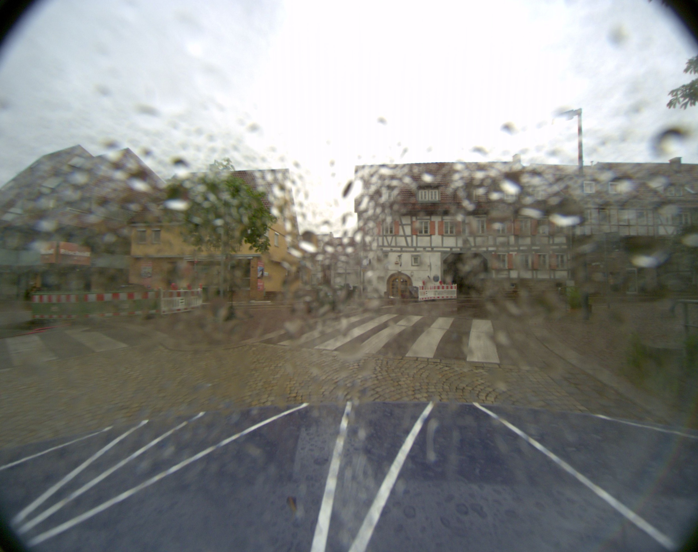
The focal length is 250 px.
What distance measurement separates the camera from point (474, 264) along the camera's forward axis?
2235 cm

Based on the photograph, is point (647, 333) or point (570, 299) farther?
point (570, 299)

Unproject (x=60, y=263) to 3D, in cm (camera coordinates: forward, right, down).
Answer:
(1810, -2142, -111)

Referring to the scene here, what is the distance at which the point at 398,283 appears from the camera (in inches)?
777

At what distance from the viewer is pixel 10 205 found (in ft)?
65.4

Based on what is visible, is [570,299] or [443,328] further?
[570,299]

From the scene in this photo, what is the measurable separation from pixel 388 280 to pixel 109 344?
1648 cm

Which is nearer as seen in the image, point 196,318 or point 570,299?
point 570,299

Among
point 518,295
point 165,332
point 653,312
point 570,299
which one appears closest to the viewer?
point 165,332

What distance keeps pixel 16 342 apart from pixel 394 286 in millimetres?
18233

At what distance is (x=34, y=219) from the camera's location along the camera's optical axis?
62.3 ft

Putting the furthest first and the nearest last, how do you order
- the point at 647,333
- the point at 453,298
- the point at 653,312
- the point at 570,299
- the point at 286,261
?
the point at 286,261 > the point at 453,298 > the point at 653,312 > the point at 570,299 > the point at 647,333

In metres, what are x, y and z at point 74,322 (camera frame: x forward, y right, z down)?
(8.30, -9.33, 1.48)

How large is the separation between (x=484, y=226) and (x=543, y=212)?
427 cm

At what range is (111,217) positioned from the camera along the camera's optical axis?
831 inches

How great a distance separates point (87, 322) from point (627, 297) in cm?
3439

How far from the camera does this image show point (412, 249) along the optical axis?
65.0 ft

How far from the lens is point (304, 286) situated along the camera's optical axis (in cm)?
3526

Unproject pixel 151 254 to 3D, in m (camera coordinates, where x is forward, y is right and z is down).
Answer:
(19.68, -15.99, -1.91)

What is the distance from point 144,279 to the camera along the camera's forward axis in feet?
64.2

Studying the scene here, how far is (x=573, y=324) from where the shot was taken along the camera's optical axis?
23.5 ft

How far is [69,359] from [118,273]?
27.6m

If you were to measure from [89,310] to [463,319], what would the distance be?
1575 cm
